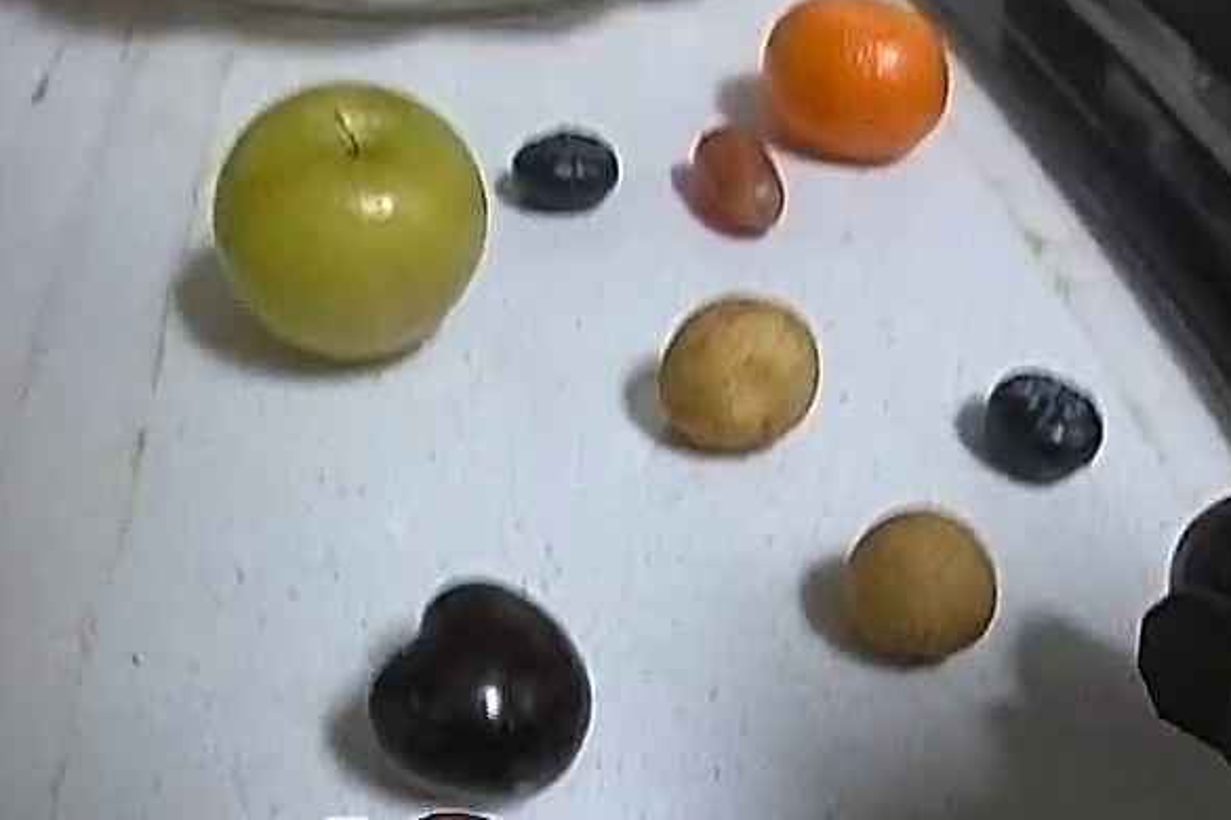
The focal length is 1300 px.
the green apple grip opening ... 46 mm
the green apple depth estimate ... 204 mm
